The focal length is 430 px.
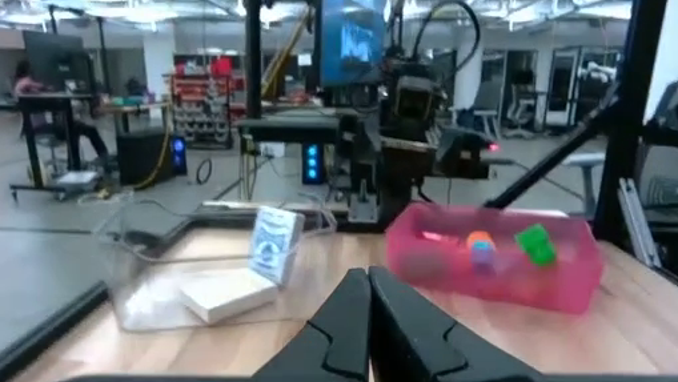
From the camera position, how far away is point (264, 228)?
556 mm

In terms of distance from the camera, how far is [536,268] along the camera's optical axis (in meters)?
0.49

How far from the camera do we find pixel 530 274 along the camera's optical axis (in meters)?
0.50

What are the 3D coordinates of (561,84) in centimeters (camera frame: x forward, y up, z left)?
(455.1, 110.1, -230.3)

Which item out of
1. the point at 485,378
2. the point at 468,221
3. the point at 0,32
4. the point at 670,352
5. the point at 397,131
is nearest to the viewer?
the point at 485,378

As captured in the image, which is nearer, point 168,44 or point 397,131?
point 397,131

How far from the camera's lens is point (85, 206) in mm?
3740

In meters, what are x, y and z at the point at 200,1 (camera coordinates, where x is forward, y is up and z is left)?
(4.804, 2.088, 1.533)

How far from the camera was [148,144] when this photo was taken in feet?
14.41

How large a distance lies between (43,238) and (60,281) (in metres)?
0.86

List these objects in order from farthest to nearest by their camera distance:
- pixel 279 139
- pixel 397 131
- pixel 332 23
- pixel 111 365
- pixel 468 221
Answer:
pixel 279 139 → pixel 332 23 → pixel 468 221 → pixel 397 131 → pixel 111 365

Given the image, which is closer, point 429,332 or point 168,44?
point 429,332

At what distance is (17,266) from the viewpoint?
262.5 centimetres

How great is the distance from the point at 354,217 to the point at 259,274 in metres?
0.30

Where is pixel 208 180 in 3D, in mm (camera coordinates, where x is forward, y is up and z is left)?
(4626, 112, 1406)

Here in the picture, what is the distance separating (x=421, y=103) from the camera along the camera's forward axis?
57.7 cm

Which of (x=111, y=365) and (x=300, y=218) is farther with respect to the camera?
(x=300, y=218)

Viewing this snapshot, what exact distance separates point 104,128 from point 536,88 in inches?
183.96

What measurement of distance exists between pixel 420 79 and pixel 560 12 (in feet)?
15.25

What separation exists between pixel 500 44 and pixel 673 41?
1413 millimetres

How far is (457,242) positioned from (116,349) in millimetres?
505

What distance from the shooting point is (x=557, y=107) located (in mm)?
4566

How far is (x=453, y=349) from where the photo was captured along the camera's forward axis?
0.07 m
